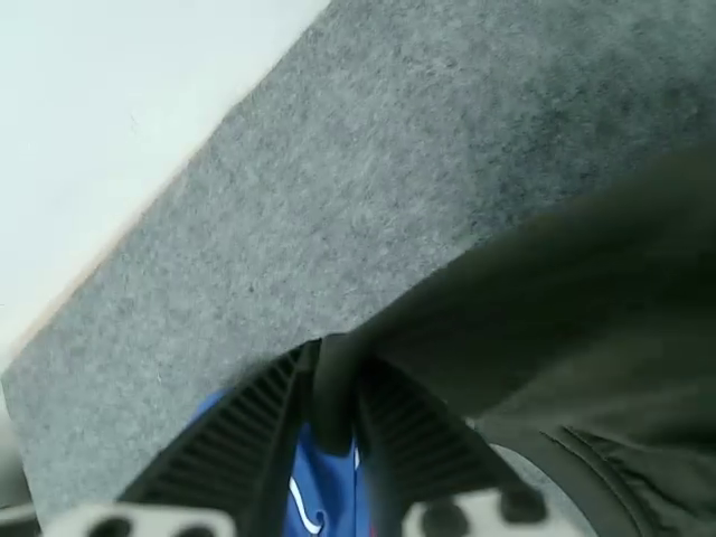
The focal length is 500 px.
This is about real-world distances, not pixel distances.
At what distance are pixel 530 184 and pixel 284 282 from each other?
173 millimetres

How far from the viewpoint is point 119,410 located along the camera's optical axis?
424mm

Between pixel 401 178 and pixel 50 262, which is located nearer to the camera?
pixel 401 178

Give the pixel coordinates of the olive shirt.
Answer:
[582,290]

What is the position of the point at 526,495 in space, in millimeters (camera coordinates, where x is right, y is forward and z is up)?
(26, 78, -34)

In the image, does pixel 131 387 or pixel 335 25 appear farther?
pixel 131 387

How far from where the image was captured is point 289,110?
14.38 inches

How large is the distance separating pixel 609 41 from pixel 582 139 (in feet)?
0.172

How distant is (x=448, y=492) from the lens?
81 mm

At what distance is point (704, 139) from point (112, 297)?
1.434 ft

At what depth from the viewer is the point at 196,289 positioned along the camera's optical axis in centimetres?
39.4

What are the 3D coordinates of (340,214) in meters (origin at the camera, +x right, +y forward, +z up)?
(-0.010, 0.336, 0.037)

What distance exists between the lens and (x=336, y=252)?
0.334 meters

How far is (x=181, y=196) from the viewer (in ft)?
1.350

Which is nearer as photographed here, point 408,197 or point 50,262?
point 408,197

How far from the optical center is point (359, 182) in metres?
0.331

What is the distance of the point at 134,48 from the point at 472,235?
24.8cm

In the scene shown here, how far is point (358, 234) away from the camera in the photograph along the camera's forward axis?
12.90 inches
